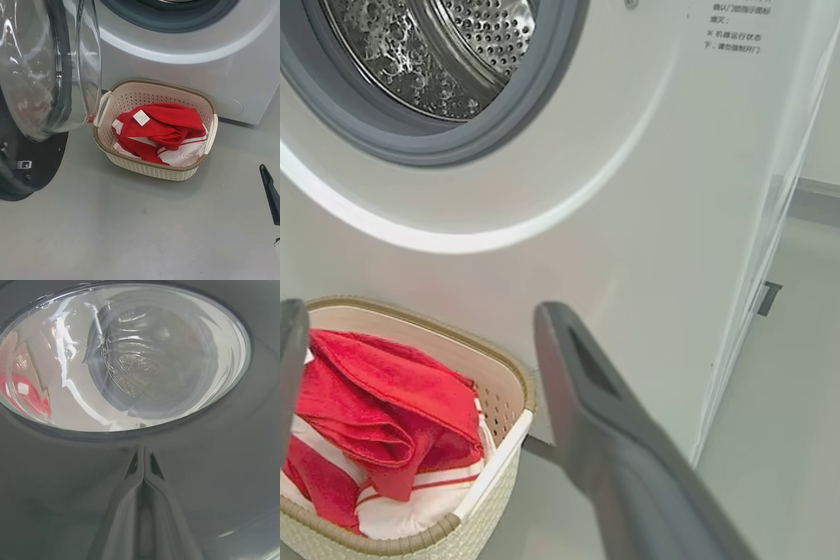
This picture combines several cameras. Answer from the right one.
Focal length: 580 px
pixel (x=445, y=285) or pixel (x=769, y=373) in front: Pixel (x=445, y=285)
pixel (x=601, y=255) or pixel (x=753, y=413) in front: Pixel (x=601, y=255)
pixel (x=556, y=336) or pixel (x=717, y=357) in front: Pixel (x=556, y=336)
